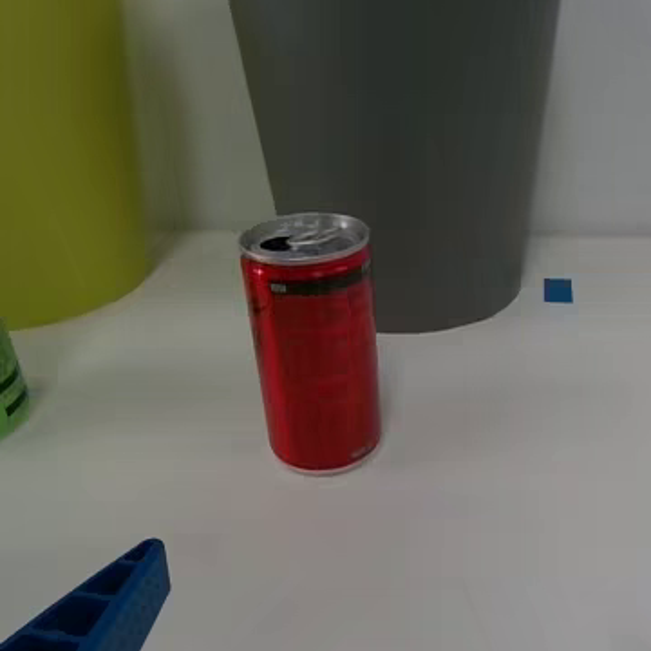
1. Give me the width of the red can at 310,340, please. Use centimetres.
5.0 centimetres
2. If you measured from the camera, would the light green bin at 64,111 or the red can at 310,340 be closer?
The red can
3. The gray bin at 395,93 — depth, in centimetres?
35.8 centimetres
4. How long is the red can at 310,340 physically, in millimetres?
114 millimetres
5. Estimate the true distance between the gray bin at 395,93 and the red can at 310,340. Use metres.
0.150 metres
